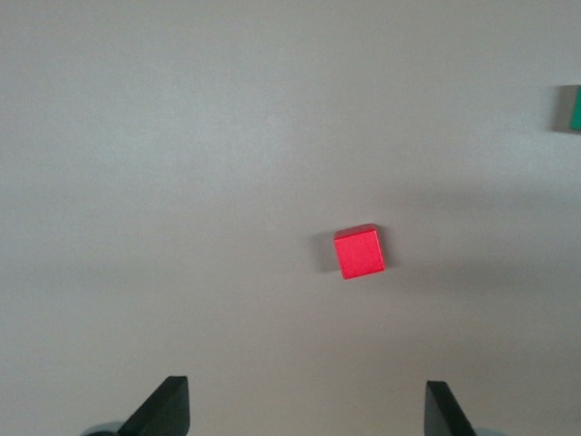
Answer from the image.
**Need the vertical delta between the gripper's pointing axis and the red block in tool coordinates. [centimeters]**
up 4.7

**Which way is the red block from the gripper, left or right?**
right

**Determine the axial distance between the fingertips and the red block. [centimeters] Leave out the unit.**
29.8

